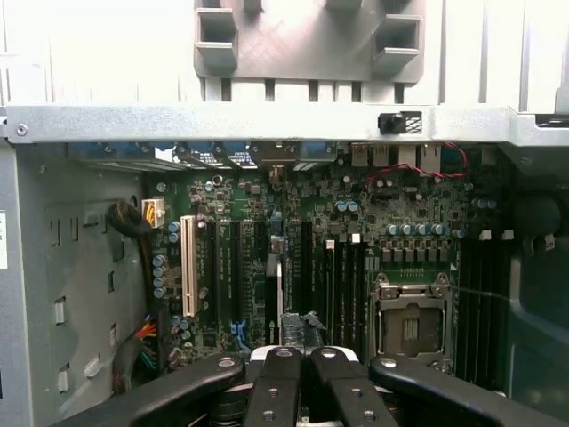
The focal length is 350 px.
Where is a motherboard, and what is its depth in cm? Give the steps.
Position in the image: (348, 242)
Edge pixels: (153, 257), (459, 258)
Size in pixels = √((459 - 153)² + (258 - 257)²) = 306 px
Actual size ≈ 27.2 cm
Distance = focal length × actual size / size in pixels = 350 × 27.2 / 306 = 31.1 cm
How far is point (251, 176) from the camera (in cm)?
30.4
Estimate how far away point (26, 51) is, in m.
0.303
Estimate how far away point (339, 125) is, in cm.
15.4
